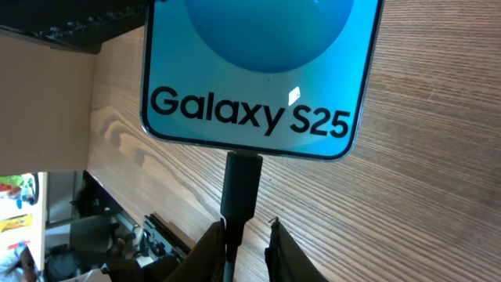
> In gripper-forward terms, how far away is the phone at pixel (x=256, y=65) from the tips? (Unit: millimeters)
9 mm
> To point the jaws dead-on at the phone at pixel (x=256, y=65), how much should they move horizontally and vertically in the gripper's own frame? (Unit: millimeters)
3 mm right, 60 mm up
